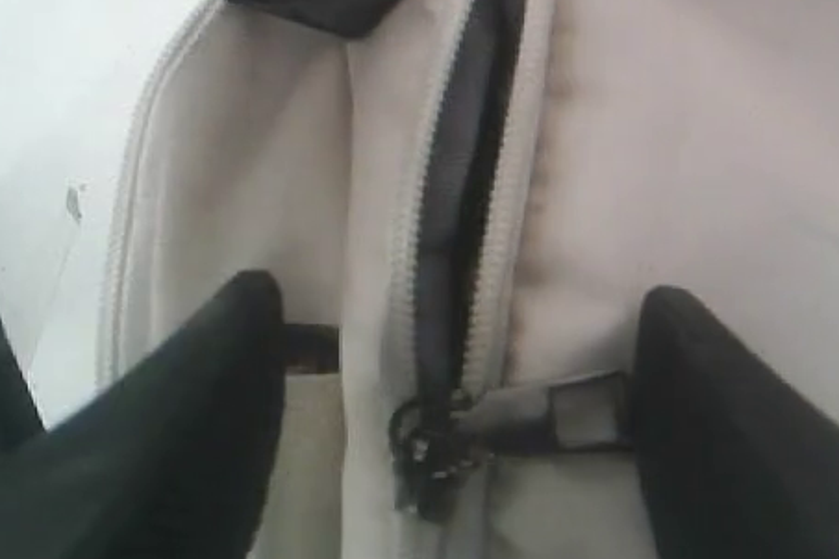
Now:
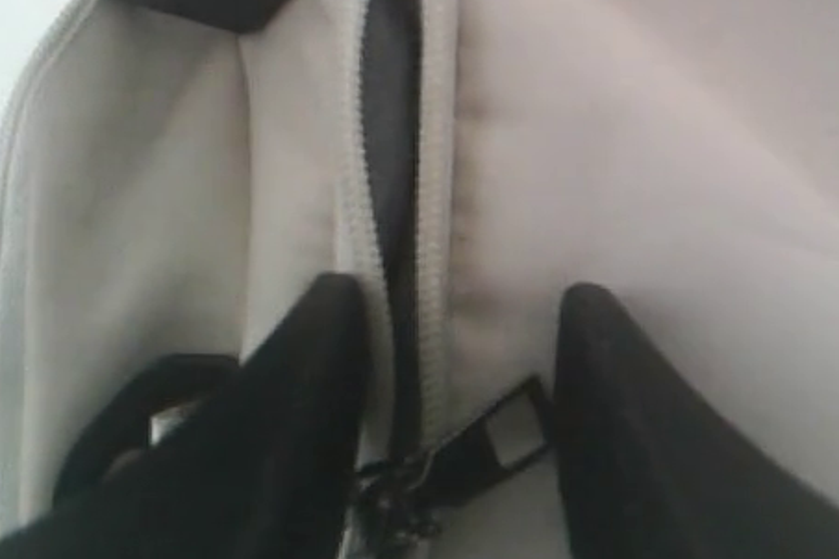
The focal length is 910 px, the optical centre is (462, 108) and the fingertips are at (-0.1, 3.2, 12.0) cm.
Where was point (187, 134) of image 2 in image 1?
[295, 128]
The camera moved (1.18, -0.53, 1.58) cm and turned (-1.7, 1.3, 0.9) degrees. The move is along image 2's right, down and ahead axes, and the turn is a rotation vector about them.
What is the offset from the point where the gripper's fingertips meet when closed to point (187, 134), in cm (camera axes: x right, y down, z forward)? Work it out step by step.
Same point in image 1: (295, 128)
Lens distortion: small
Corrected for the turn = (295, 128) rotated by (1.7, -1.3, -0.9) degrees = (274, 104)
Disparity in x = 274 − 187 = 87 px
Pixels from centre = 274 − 462 = -188 px
Depth = (focal length × move right − pixels from centre × move ahead) ÷ disparity = (910 × 1.18 − (-188) × 1.58) ÷ 87 = (1073.8 − (-297.04)) ÷ 87 = 1370.84 ÷ 87 = 15.8 cm
Right of the camera = (x − centre x) × depth ÷ focal length = (187 − 462) × 15.8 ÷ 910 = -4.8 cm
Down from the camera = (y − centre y) × depth ÷ focal length = (134 − 108) × 15.8 ÷ 910 = 0.5 cm
From the fingertips = (right, down, depth) − fingertips = (-4.8, 0.5, 15.8) − (-0.1, 3.2, 12.0) = (-4.7, -2.7, 3.8) cm
Between the fingers? no
